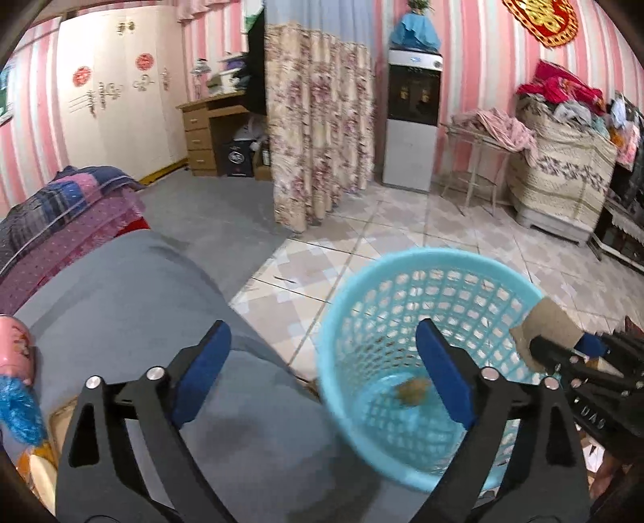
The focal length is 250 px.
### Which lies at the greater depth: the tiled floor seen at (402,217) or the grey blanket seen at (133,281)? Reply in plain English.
For the tiled floor seen at (402,217) versus the grey blanket seen at (133,281), the deeper object is the tiled floor.

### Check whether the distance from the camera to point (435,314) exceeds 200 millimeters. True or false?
True.

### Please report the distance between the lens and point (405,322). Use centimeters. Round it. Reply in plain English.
Relative to the camera, point (405,322) sits at a depth of 31 centimeters.

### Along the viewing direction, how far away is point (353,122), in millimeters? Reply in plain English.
The depth of point (353,122) is 1214 millimeters.

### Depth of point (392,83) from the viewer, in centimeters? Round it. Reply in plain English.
Point (392,83) appears at a camera distance of 130 centimeters.

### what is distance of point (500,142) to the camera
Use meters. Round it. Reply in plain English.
Seen from the camera, point (500,142) lies at a depth of 0.97 meters.

